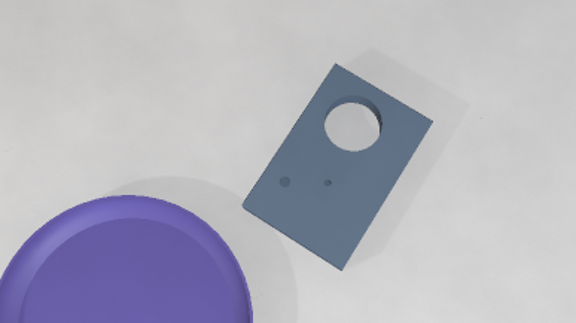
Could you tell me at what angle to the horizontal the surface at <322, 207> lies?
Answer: 0°
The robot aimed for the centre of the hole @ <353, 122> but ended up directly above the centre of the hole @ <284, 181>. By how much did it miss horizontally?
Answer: 5 centimetres
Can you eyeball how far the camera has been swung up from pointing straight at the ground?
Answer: 12°
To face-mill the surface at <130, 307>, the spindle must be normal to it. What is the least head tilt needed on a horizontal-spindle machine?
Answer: 90°
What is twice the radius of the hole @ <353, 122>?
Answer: 3 centimetres
